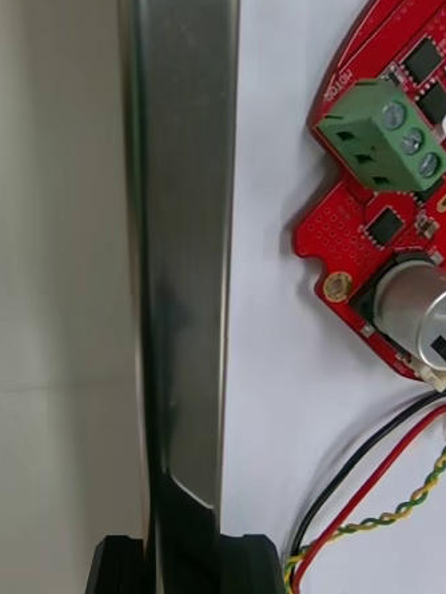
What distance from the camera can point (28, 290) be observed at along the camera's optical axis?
0.118m

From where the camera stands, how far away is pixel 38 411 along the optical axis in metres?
0.133

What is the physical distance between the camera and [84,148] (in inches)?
4.22

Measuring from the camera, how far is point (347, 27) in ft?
0.367

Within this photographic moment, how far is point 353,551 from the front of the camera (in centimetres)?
20.1

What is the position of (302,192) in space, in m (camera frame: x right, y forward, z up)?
(0.018, 0.124, 0.024)

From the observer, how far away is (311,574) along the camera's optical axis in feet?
0.654

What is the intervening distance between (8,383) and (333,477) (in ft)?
0.358

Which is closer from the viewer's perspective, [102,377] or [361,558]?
[102,377]

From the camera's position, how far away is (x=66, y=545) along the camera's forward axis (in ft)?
0.517

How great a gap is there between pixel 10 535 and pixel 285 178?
12.7 cm

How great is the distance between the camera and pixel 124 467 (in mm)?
150

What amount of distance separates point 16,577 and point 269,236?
0.426ft

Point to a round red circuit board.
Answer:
(425, 174)

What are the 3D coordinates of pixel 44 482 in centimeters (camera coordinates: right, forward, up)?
(-5.0, 14.4, -5.2)

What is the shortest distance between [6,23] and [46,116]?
0.058 ft

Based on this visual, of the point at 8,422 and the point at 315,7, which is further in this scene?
the point at 8,422

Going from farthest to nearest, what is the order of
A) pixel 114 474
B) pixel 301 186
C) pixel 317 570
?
1. pixel 317 570
2. pixel 114 474
3. pixel 301 186
